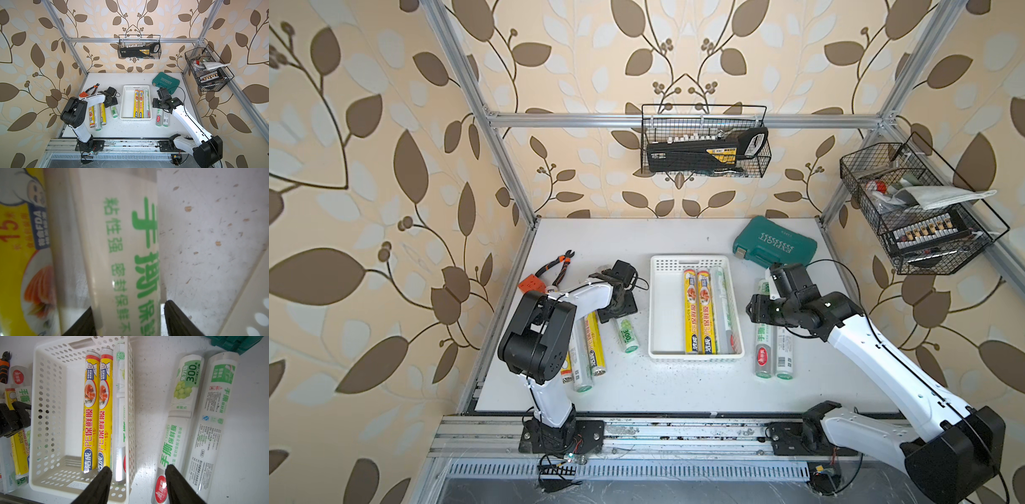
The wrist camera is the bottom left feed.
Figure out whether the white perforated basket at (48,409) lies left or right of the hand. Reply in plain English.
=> To reach the white perforated basket at (48,409), the hand has to go left.
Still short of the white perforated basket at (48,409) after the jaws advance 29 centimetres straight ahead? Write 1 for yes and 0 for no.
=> 0
